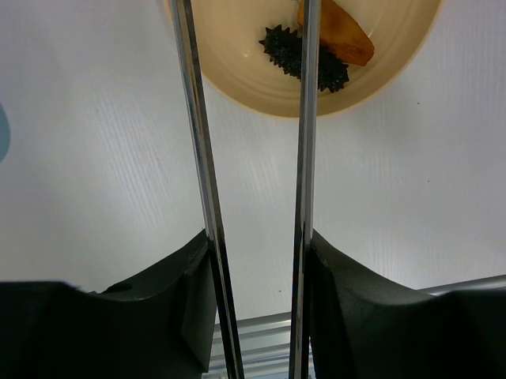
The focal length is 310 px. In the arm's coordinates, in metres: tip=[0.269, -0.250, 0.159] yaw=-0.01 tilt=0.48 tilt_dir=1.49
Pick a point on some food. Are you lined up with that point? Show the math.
Food: at (341, 35)
Spot straight below the gripper: (254, 150)
Error right in the image ~ 0.065 m
Error up in the image ~ 0.095 m
Image right, in the arm's axes = (cos(yaw), sin(yaw)) = (cos(-0.01), sin(-0.01)) = (1.000, -0.010)
Image up, in the arm's axes = (-sin(yaw), cos(yaw)) = (0.010, 1.000)
Move = error right * image right + error up * image up = 0.065 * (1.000, -0.010) + 0.095 * (0.010, 1.000) = (0.066, 0.094) m
Goal = tip + move = (0.269, -0.250) + (0.066, 0.094) = (0.335, -0.156) m
Distance to move = sqrt(0.066**2 + 0.094**2) = 0.115 m
Lined up (within 0.02 m)? 0.115 >= 0.02, so no
